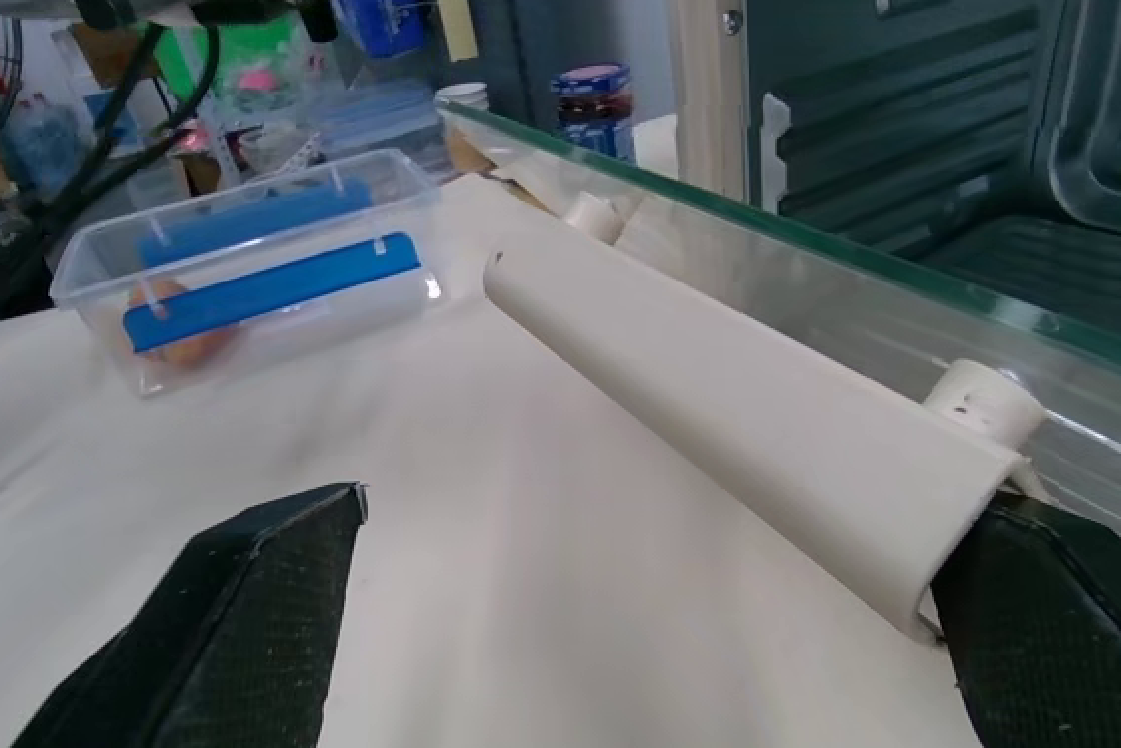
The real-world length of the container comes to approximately 0.18 m.
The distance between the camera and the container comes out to 0.40 m.
